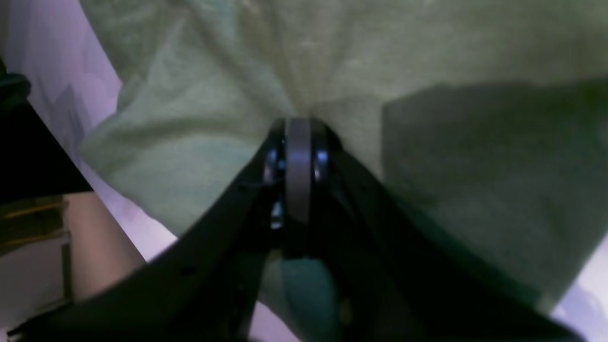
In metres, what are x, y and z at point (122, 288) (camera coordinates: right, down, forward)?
(-0.032, 0.020, 0.053)

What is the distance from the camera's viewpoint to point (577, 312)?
0.082m

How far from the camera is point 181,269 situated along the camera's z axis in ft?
0.189

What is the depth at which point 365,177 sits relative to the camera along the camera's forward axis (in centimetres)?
8.7

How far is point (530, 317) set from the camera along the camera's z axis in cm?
4.9

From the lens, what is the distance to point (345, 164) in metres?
0.092

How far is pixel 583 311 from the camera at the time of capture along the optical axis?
82 mm

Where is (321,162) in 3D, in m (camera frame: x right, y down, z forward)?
(0.005, -0.003, 0.093)

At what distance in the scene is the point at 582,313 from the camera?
0.270ft

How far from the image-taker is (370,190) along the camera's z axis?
3.22 inches

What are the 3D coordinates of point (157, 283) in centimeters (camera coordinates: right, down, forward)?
(-2.6, 2.0, 5.4)

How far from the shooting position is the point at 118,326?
4.5 centimetres

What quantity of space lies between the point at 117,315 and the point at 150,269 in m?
0.011
